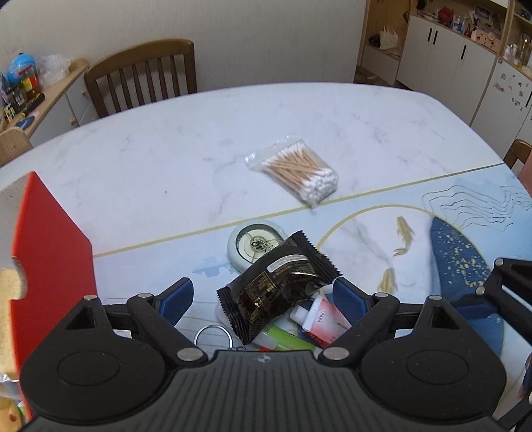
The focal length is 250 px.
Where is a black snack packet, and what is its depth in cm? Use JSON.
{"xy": [277, 287], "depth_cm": 14.8}
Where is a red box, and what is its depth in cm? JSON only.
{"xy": [50, 252], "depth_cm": 12.8}
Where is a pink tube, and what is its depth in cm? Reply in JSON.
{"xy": [321, 320], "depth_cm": 15.3}
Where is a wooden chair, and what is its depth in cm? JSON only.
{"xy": [141, 77], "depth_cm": 80.6}
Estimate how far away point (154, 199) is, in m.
0.253
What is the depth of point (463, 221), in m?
0.240
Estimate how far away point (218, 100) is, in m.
0.387
